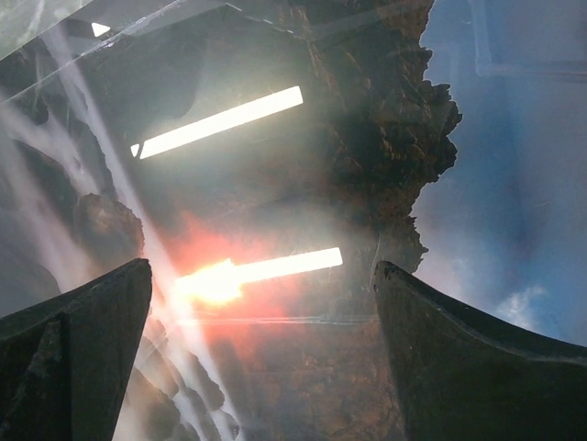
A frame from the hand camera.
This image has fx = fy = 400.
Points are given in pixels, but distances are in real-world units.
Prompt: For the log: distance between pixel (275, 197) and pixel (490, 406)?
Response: Approximately 13.3 cm

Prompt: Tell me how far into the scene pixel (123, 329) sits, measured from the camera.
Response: Approximately 12.0 cm

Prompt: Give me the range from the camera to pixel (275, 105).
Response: Approximately 17.6 cm

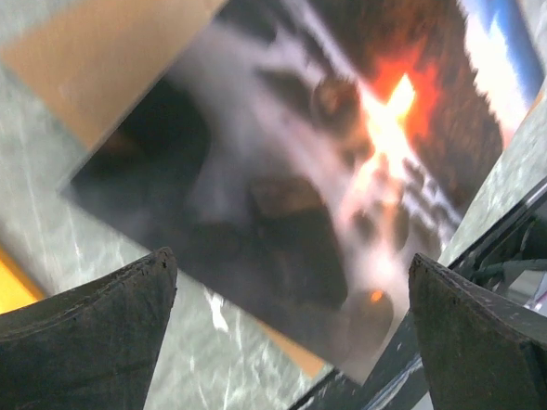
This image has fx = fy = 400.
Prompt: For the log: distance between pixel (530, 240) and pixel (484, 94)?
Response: Approximately 19.1 cm

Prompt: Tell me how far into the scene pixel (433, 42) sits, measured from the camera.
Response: Approximately 33.4 cm

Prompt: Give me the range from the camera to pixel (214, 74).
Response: Approximately 24.8 cm

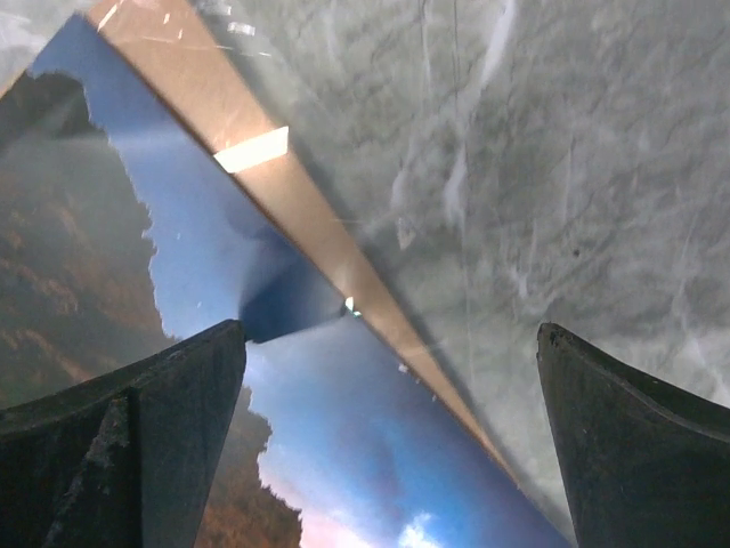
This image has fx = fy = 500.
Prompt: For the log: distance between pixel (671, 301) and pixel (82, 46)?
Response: Approximately 17.8 cm

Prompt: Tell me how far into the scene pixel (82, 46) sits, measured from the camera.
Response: Approximately 13.7 cm

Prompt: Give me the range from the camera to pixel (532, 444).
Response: Approximately 16.5 cm

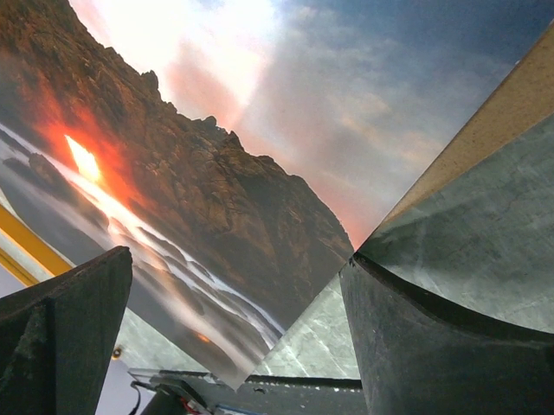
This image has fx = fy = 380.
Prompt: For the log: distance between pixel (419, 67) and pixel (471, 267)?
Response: Approximately 6.9 cm

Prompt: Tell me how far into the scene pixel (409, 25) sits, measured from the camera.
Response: Approximately 8.2 cm

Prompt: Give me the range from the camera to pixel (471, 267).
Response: Approximately 12.3 cm

